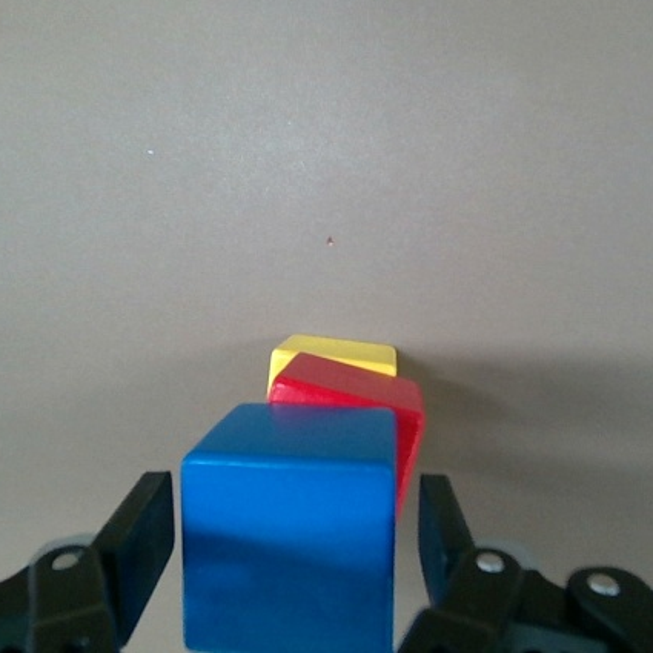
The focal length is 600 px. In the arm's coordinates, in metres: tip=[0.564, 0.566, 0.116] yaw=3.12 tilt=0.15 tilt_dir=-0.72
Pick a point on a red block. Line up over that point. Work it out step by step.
Red block: pixel (317, 383)
Going straight down, the gripper lands at: (301, 503)
Gap right in the image ≈ 0.002 m
Gap up in the image ≈ 0.029 m
Image right, in the arm's axes = (cos(yaw), sin(yaw)) = (cos(3.12), sin(3.12)) = (-1.000, 0.022)
Image up, in the arm's axes = (-sin(yaw), cos(yaw)) = (-0.022, -1.000)
Move = gap right * image right + gap up * image up = 0.002 * (-1.000, 0.022) + 0.029 * (-0.022, -1.000) = (-0.003, -0.029) m
New position = tip + move = (0.564, 0.566) + (-0.003, -0.029) = (0.561, 0.537) m
Distance to move = sqrt((-0.003)^2 + (-0.029)^2) = 0.029 m
Lined up before moving (within 0.02 m)? 0.029 >= 0.02, so no
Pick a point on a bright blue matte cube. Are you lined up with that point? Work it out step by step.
Bright blue matte cube: pixel (286, 487)
Going straight down, the gripper lands at: (301, 503)
Gap right in the image ≈ 0.003 m
Gap up in the image ≈ 0.016 m
Image right, in the arm's axes = (cos(yaw), sin(yaw)) = (cos(3.12), sin(3.12)) = (-1.000, 0.022)
Image up, in the arm's axes = (-sin(yaw), cos(yaw)) = (-0.022, -1.000)
Move = gap right * image right + gap up * image up = 0.003 * (-1.000, 0.022) + 0.016 * (-0.022, -1.000) = (-0.003, -0.016) m
New position = tip + move = (0.564, 0.566) + (-0.003, -0.016) = (0.561, 0.550) m
Distance to move = sqrt((-0.003)^2 + (-0.016)^2) = 0.016 m
Lined up (within 0.02 m)? 0.016 < 0.02, so yes
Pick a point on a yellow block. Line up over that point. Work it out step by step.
Yellow block: pixel (375, 357)
Going straight down, the gripper lands at: (301, 503)
Gap right in the image ≈ 0.016 m
Gap up in the image ≈ 0.027 m
Image right, in the arm's axes = (cos(yaw), sin(yaw)) = (cos(3.12), sin(3.12)) = (-1.000, 0.022)
Image up, in the arm's axes = (-sin(yaw), cos(yaw)) = (-0.022, -1.000)
Move = gap right * image right + gap up * image up = 0.016 * (-1.000, 0.022) + 0.027 * (-0.022, -1.000) = (-0.017, -0.027) m
New position = tip + move = (0.564, 0.566) + (-0.017, -0.027) = (0.547, 0.539) m
Distance to move = sqrt((-0.017)^2 + (-0.027)^2) = 0.032 m
Lined up before moving (within 0.02 m)? 0.032 >= 0.02, so no
